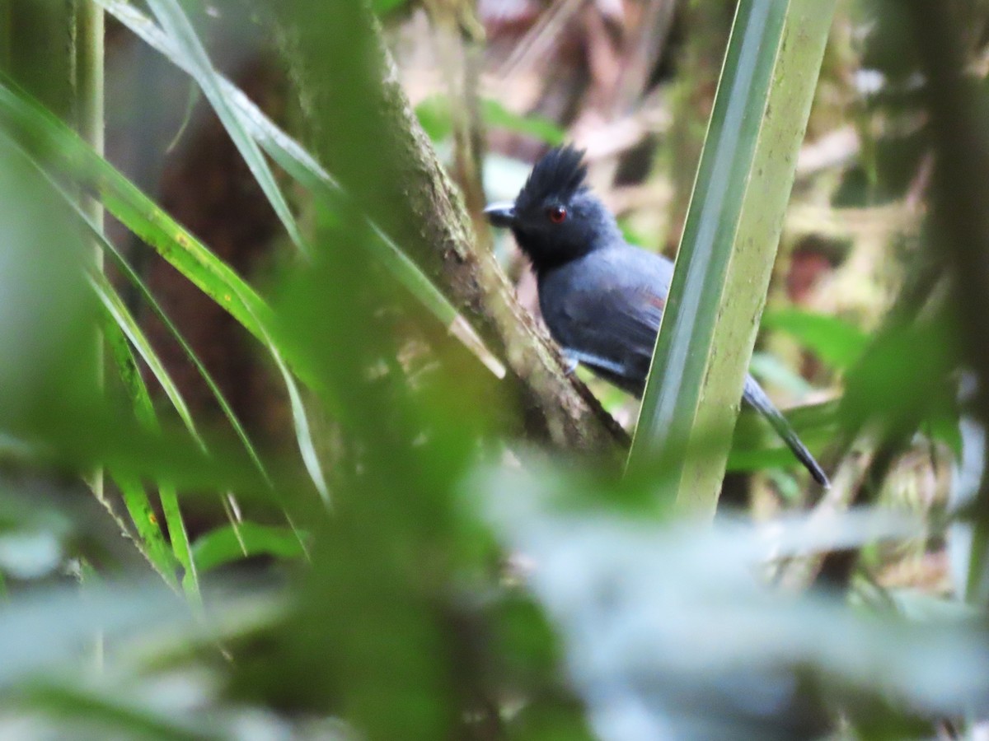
Input: Tell me if the bird is wider than 2 centimeters.
Output: yes
Input: what depth is the bird at
Report lengths in cm.
Output: 54.0 centimeters
Input: How big is the bird along its longest side? Report lengths in cm.
Output: 15.3 centimeters
